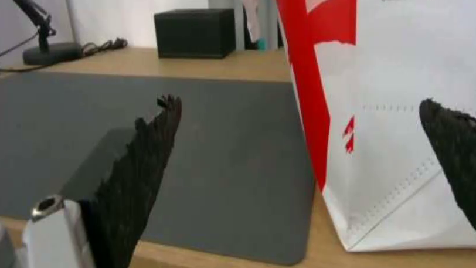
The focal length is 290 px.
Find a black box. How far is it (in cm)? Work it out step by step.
Location: (188, 33)
Edges: (156, 34), (235, 33)
Size in pixels = √((235 − 156)² + (34 − 33)²) = 79 px
Actual size ≈ 22.3 cm
Distance = focal length × actual size / size in pixels = 290 × 22.3 / 79 = 81.9 cm
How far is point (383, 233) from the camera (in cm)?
25.3
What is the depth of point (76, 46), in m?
0.88
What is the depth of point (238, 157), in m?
0.40
